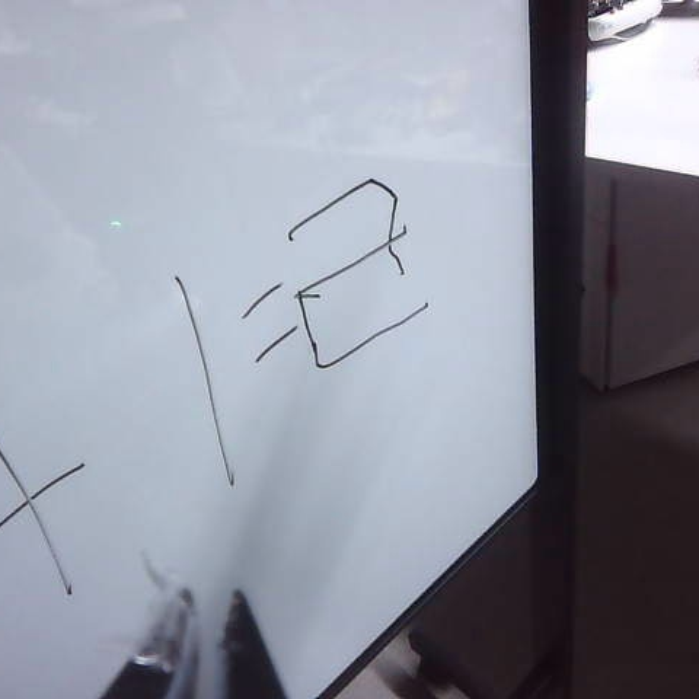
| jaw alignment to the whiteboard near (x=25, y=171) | left by 8.2 cm, up by 2.0 cm |
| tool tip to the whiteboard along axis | 17.7 cm |
